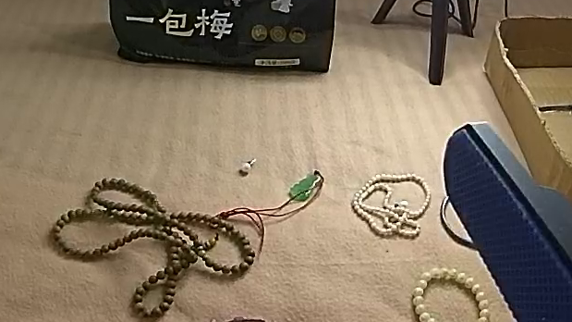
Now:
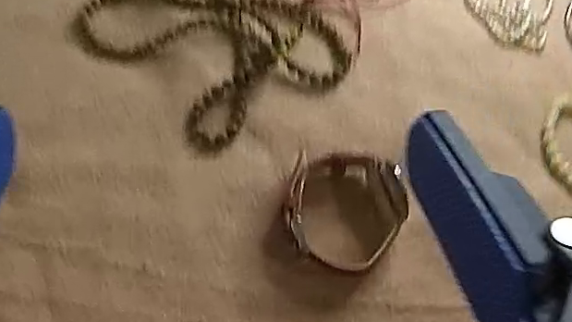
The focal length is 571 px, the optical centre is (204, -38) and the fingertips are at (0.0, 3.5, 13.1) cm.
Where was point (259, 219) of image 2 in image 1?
out of view
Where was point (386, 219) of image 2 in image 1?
out of view
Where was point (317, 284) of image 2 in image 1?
out of view
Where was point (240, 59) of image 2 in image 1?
[171, 258]
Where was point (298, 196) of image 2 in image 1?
out of view
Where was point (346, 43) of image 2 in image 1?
[251, 244]
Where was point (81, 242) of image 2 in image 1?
out of view
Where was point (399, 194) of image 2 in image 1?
out of view
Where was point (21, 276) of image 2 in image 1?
out of view
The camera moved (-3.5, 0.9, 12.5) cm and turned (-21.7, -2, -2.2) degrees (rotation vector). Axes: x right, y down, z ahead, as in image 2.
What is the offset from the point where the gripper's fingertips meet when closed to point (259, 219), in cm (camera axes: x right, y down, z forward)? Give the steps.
Same point in image 1: out of view, so can't triangulate
Estimated depth: about 24.5 cm
Right of the camera: about 2.5 cm
Down from the camera: about 11.9 cm
Offset = (right, down, depth) - fingertips = (2.5, 11.9, 24.5) - (0.0, 3.5, 13.1) = (2.5, 8.4, 11.4) cm
Would closing now pinch that exact spot? no
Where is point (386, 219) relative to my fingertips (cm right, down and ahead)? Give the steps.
Same point in image 1: out of view, so can't triangulate
Estimated depth: about 23.6 cm
Right of the camera: about 8.5 cm
Down from the camera: about 12.0 cm
Offset = (right, down, depth) - fingertips = (8.5, 12.0, 23.6) - (0.0, 3.5, 13.1) = (8.5, 8.5, 10.5) cm
Would closing now pinch that exact spot? no
